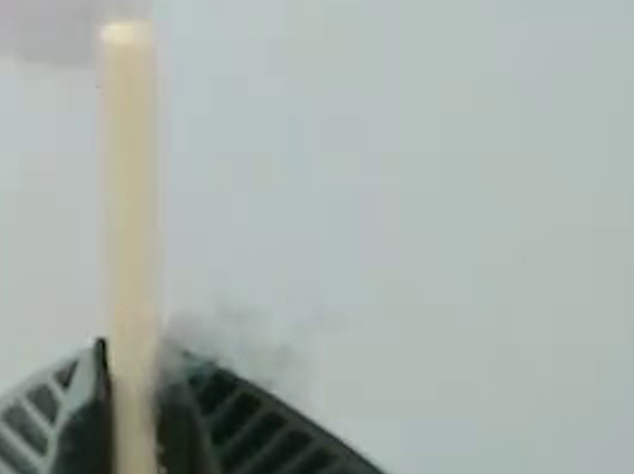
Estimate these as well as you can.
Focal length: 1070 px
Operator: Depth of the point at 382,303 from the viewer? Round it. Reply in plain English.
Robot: It's 0.43 m away.
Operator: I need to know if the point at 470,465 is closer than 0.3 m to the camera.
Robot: no
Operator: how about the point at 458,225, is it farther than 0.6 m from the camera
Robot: no
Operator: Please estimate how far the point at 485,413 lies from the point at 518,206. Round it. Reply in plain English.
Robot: About 0.09 m apart.
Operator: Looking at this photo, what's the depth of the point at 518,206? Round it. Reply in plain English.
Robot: The depth is 0.44 m.
